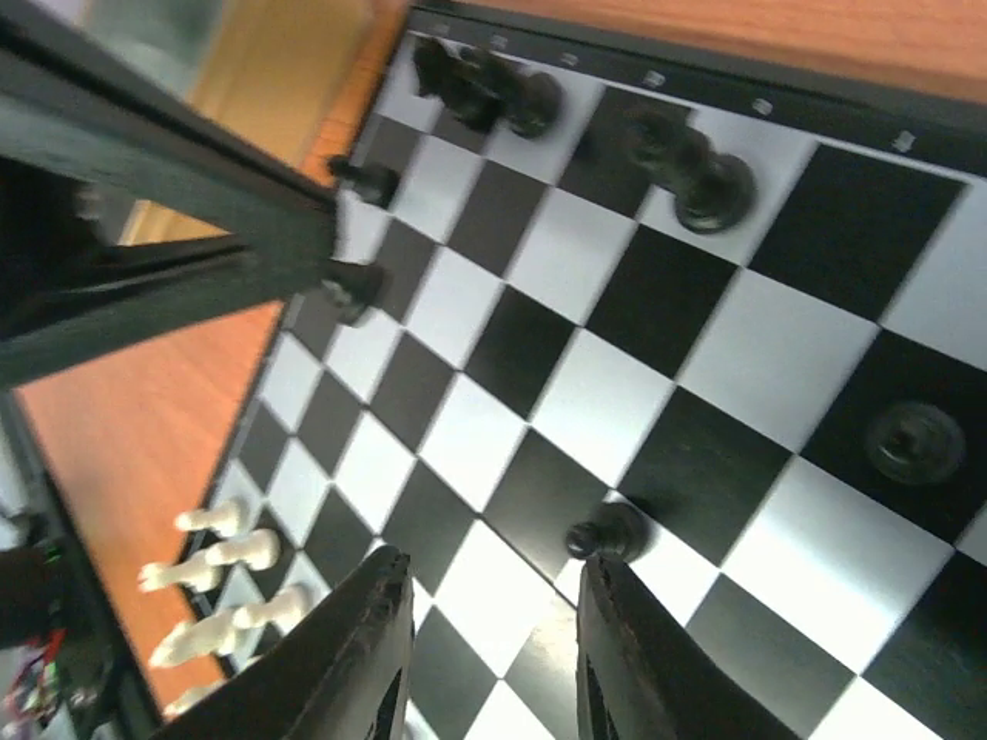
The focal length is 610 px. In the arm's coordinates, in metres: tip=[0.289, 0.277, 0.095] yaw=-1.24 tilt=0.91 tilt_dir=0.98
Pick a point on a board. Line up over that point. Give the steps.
Board: at (566, 353)
Going straight down, the gripper lands at: (667, 542)
Offset right in the image: about -0.025 m
Offset up in the image: about 0.050 m
Image right, in the arm's axes = (cos(yaw), sin(yaw)) = (cos(-1.24), sin(-1.24)) = (0.325, -0.946)
Image up, in the arm's axes = (-sin(yaw), cos(yaw)) = (0.946, 0.325)
Move = offset right * image right + offset up * image up = -0.025 * (0.325, -0.946) + 0.050 * (0.946, 0.325) = (0.039, 0.040) m
Goal = tip + move = (0.289, 0.277) + (0.039, 0.040) = (0.328, 0.317) m
Distance to move = sqrt(0.039^2 + 0.040^2) = 0.056 m
Already lined up (within 0.02 m)? 0.056 >= 0.02, so no
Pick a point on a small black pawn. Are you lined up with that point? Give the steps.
Small black pawn: at (711, 184)
Going straight down, the gripper lands at: (667, 542)
Offset right in the image: about 0.023 m
Offset up in the image: about 0.079 m
Image right, in the arm's axes = (cos(yaw), sin(yaw)) = (cos(-1.24), sin(-1.24)) = (0.325, -0.946)
Image up, in the arm's axes = (-sin(yaw), cos(yaw)) = (0.946, 0.325)
Move = offset right * image right + offset up * image up = 0.023 * (0.325, -0.946) + 0.079 * (0.946, 0.325) = (0.082, 0.004) m
Goal = tip + move = (0.289, 0.277) + (0.082, 0.004) = (0.371, 0.281) m
Distance to move = sqrt(0.082^2 + 0.004^2) = 0.082 m
Lined up (within 0.02 m)? 0.082 >= 0.02, so no
